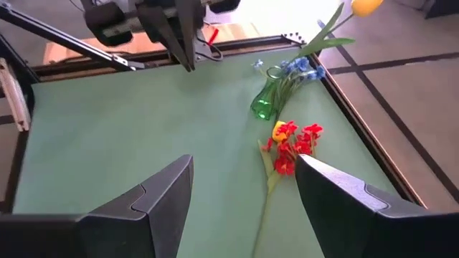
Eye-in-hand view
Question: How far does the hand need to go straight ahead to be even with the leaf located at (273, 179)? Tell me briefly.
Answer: It's 31.6 cm.

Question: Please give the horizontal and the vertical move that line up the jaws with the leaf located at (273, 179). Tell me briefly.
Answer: 8.2 cm right and 21.4 cm down should do it.

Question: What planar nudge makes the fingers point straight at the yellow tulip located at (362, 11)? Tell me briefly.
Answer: It needs 19.2 cm right and 9.7 cm up.

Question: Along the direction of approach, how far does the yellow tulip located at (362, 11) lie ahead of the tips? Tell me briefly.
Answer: 29.2 cm along the approach axis.

